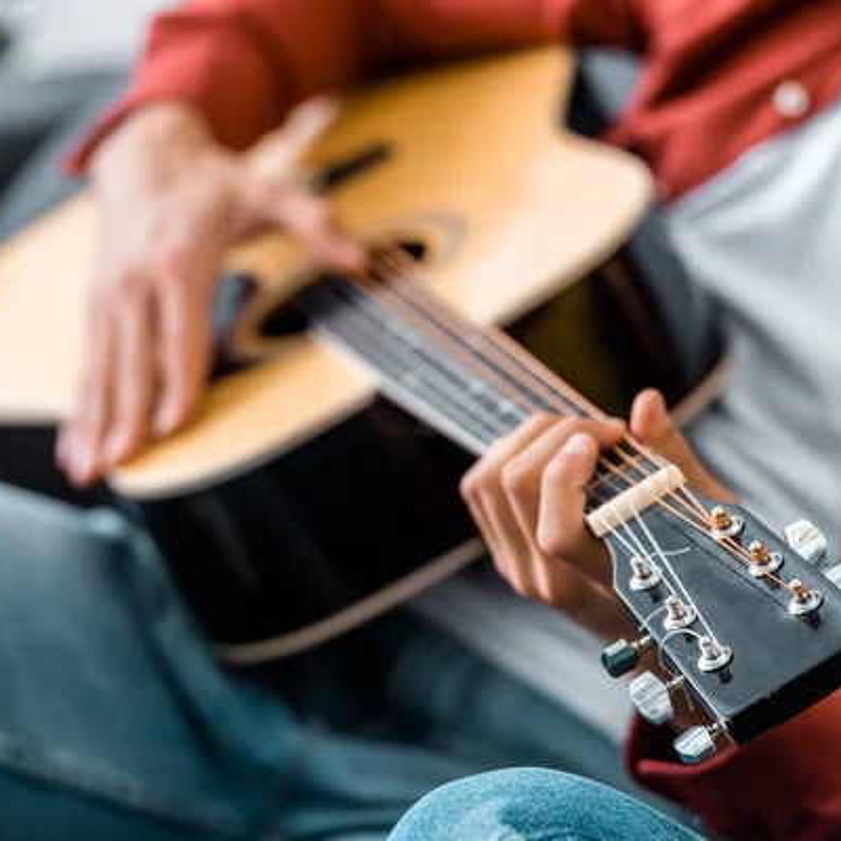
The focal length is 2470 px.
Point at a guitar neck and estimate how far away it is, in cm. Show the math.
Position in the image: (448, 364)
Opposite edges: (310, 289), (646, 474)
Span in pixels = sqrt((646 - 310)^2 + (474 - 289)^2) = 384 px
True span: about 18.9 cm
Distance from the camera = focal length * true span / span in pixels = 2470 * 18.9 / 384 = 121.6 cm
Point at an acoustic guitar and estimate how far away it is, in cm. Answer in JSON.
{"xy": [440, 368], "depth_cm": 120.5}
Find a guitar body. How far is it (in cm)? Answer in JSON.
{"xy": [297, 390], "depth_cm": 128.2}
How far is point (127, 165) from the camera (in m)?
1.476
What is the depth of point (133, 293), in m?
1.381
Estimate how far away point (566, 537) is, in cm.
99.1
